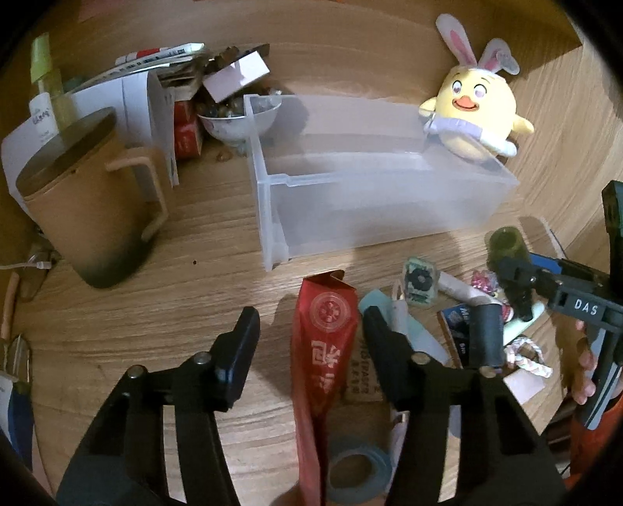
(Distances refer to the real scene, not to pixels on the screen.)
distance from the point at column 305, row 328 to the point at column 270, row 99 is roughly 224mm
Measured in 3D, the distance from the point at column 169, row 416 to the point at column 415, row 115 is 394mm.
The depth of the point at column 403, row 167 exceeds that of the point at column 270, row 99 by 77mm.
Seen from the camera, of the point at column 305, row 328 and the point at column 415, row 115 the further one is the point at column 415, row 115.
